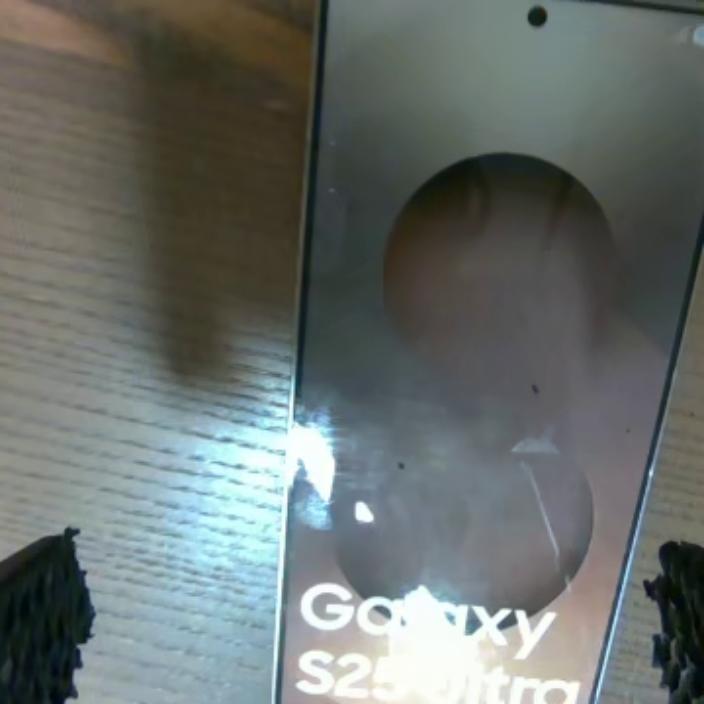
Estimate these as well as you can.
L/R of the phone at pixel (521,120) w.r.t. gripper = right
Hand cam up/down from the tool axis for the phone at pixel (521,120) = up
